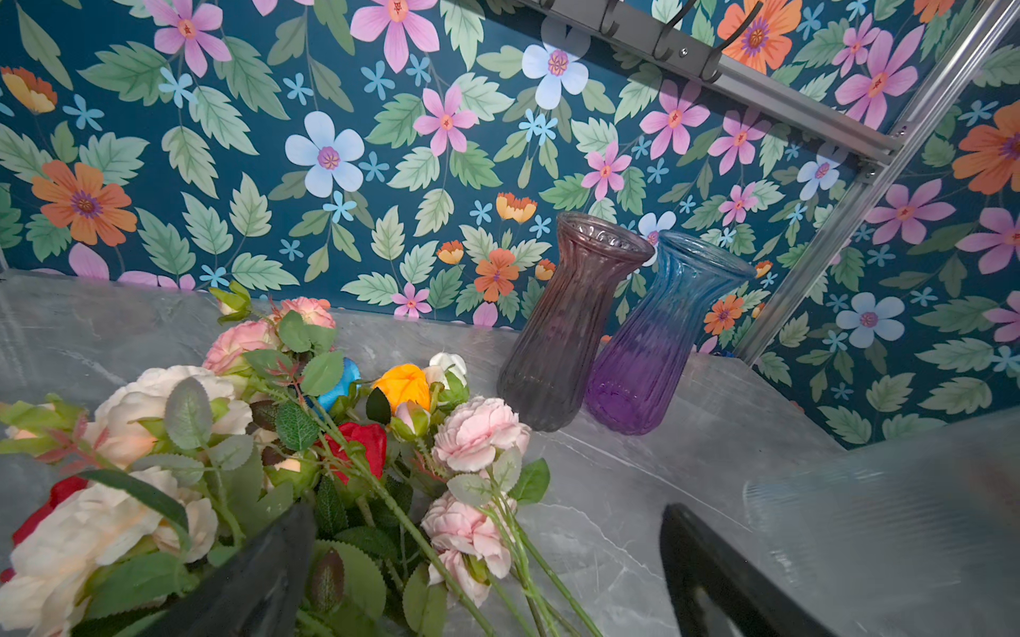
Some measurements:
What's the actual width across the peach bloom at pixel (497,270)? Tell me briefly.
Looks like 0.074 m.
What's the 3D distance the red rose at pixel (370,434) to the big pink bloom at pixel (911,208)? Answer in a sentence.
I get 0.867 m.
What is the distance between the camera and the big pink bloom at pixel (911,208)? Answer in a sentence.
It's 0.574 m away.
